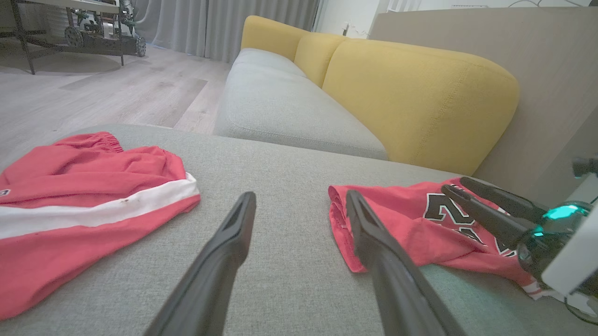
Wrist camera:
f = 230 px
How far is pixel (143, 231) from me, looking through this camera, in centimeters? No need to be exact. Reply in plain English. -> Measured from the camera, pixel (143, 231) is 21 cm away.
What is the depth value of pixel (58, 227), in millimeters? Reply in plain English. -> Seen from the camera, pixel (58, 227) lies at a depth of 174 mm.
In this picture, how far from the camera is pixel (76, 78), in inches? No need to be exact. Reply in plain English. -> The distance from the camera to pixel (76, 78) is 57 in.
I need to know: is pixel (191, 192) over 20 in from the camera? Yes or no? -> No
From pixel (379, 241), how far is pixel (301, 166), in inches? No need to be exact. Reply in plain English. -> Taking depth into account, pixel (379, 241) and pixel (301, 166) are 13 in apart.
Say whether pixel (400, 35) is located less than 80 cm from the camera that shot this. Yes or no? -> No
